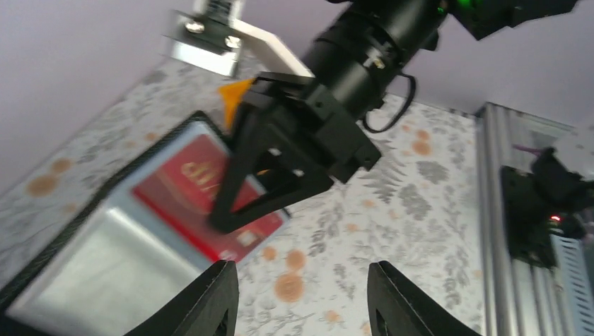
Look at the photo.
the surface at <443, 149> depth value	0.621 meters
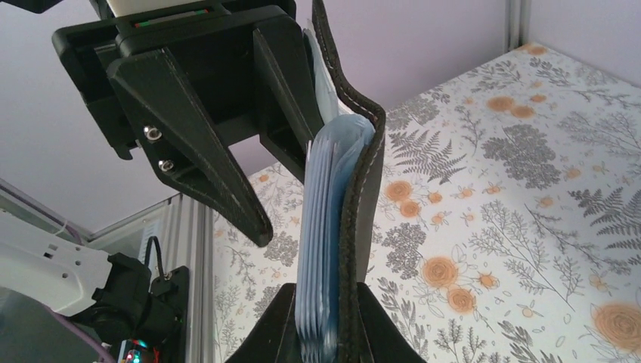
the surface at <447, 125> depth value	0.558 meters
